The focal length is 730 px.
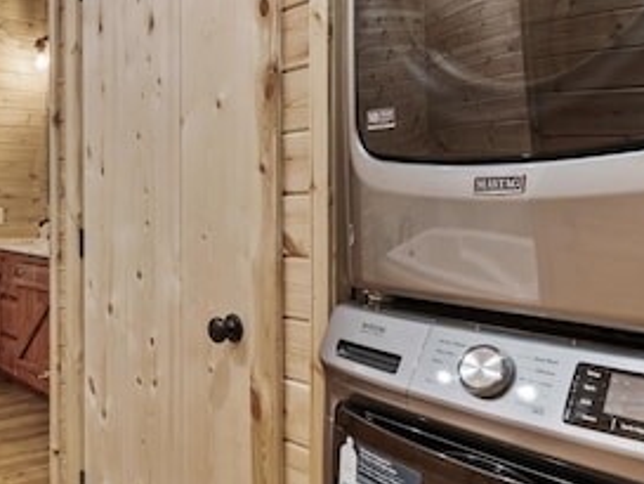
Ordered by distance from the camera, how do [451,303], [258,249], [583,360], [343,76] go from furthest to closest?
[258,249] > [343,76] > [451,303] > [583,360]

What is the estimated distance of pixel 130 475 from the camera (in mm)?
2120

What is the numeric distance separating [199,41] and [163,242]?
0.54 metres

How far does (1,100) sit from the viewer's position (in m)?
4.86

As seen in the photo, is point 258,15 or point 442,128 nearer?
point 442,128

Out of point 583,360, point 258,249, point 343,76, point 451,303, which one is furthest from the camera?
point 258,249

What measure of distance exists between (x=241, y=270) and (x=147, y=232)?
44cm

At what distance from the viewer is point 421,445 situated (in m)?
1.13

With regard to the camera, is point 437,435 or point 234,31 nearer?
point 437,435

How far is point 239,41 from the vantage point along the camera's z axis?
1.65 m

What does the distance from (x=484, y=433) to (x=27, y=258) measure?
3.49 meters

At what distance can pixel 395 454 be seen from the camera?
3.86 feet

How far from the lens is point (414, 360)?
1167 millimetres

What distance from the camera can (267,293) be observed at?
5.29ft

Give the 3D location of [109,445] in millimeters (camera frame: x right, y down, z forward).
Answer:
(-659, 626, 2218)

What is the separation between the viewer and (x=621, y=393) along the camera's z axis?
3.11 feet

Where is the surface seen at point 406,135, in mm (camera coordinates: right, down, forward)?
(127, -172, 1214)

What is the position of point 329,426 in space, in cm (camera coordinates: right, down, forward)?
(0, 32, 132)

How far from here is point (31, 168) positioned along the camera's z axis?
505 cm

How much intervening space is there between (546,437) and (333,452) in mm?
428

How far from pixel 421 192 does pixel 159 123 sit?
3.21 feet

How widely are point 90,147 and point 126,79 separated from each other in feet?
1.00

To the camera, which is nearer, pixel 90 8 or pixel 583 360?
pixel 583 360
